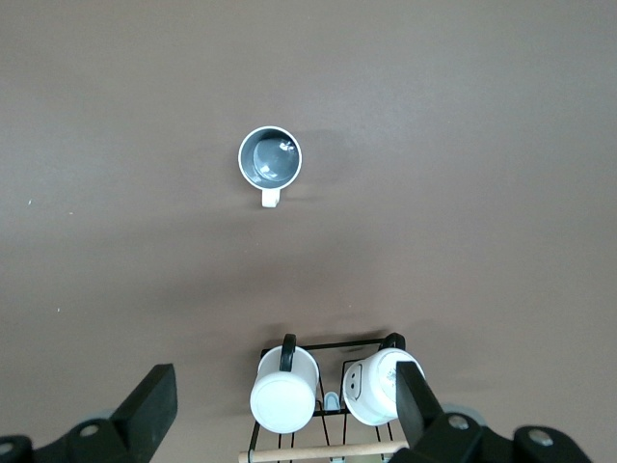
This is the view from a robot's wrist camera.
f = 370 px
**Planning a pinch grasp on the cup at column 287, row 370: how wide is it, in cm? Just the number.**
8.3

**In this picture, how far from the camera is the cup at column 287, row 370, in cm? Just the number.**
50.6

